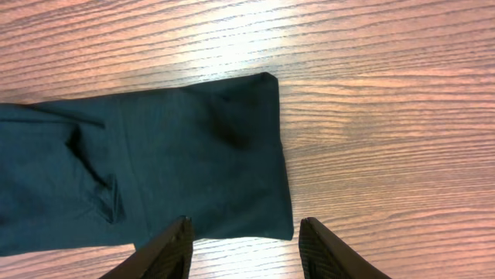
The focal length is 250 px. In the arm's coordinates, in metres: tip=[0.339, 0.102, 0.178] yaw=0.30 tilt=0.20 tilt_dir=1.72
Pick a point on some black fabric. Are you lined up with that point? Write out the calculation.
Black fabric: at (121, 162)
Where the gripper would land: (240, 131)
Gap right in the picture ≈ -0.134 m
Gap up in the picture ≈ -0.036 m
Picture right, in the arm's axes = (cos(yaw), sin(yaw)) = (cos(0.30), sin(0.30)) = (0.955, 0.296)
Picture up, in the arm's axes = (-sin(yaw), cos(yaw)) = (-0.296, 0.955)
Move = gap right × picture right + gap up × picture up = -0.134 × (0.955, 0.296) + (-0.036) × (-0.296, 0.955) = (-0.117, -0.074) m
Target = tip + move = (0.339, 0.102) + (-0.117, -0.074) = (0.222, 0.028) m
Distance to move = √((-0.117)² + (-0.074)²) = 0.138 m
Lined up (within 0.02 m)? 0.138 ≥ 0.02, so no
